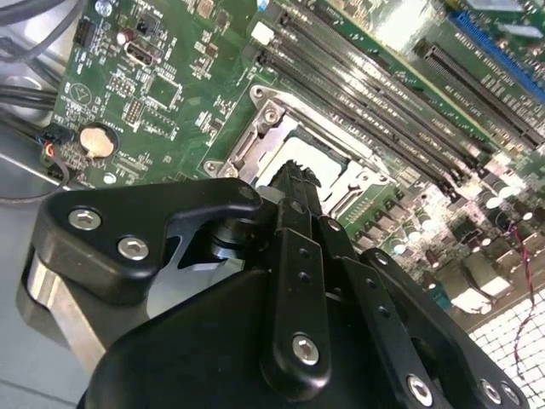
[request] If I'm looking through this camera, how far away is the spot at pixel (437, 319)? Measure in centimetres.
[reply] 9.6 centimetres
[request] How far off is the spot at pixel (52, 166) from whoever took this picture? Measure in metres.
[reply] 0.212 metres
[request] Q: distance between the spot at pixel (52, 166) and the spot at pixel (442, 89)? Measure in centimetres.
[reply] 23.7 centimetres
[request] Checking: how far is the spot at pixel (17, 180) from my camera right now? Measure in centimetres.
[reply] 20.3 centimetres
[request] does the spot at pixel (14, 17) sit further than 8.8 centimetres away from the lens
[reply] yes
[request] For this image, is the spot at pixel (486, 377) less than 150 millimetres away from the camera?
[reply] yes
